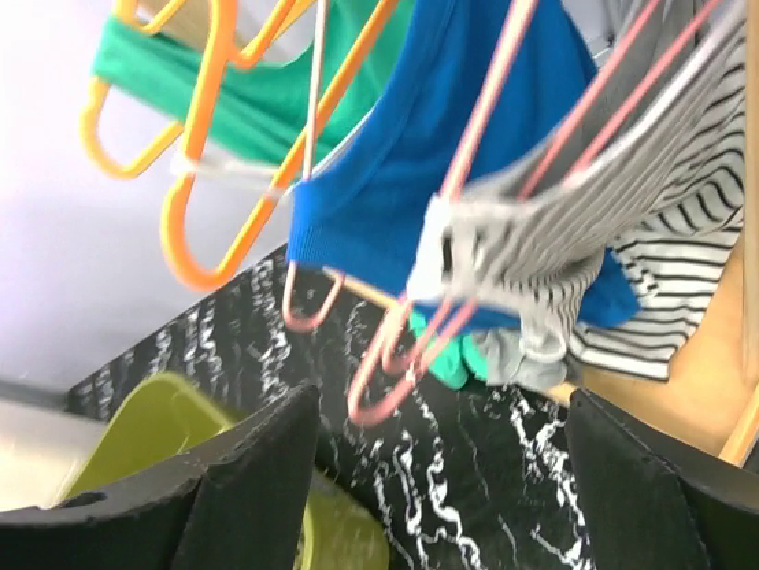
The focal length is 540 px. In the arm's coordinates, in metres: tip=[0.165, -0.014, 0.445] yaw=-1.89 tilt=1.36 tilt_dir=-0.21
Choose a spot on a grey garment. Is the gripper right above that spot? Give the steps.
Grey garment: at (565, 228)
Spot straight below the gripper: (662, 536)
Offset right in the picture ≈ 0.020 m (measured in the arm's xy plane; from this camera angle, the point appears left of the landing spot)
Offset up in the picture ≈ 0.122 m
Picture right, in the arm's axes = (cos(yaw), sin(yaw)) = (cos(-1.89), sin(-1.89)) = (-0.314, -0.949)
Picture up, in the arm's axes = (-sin(yaw), cos(yaw)) = (0.949, -0.314)
Move = offset right × picture right + offset up × picture up = 0.020 × (-0.314, -0.949) + 0.122 × (0.949, -0.314) = (0.109, -0.057) m
New position = tip + move = (0.165, -0.014) + (0.109, -0.057) = (0.274, -0.071) m
Distance to move = √(0.109² + (-0.057)²) = 0.123 m
Lined up (within 0.02 m)? 0.123 ≥ 0.02, so no
